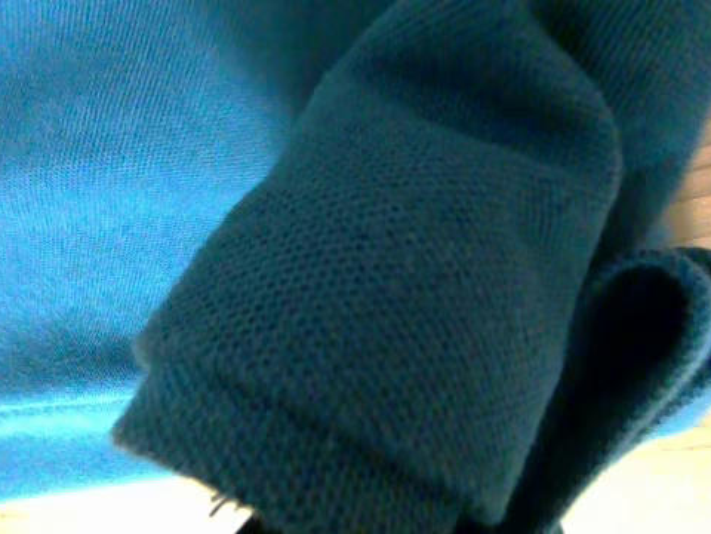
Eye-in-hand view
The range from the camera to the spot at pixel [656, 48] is ten centimetres.
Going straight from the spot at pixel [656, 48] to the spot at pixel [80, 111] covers thirteen centimetres.
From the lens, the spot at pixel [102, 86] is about eleven centimetres away.
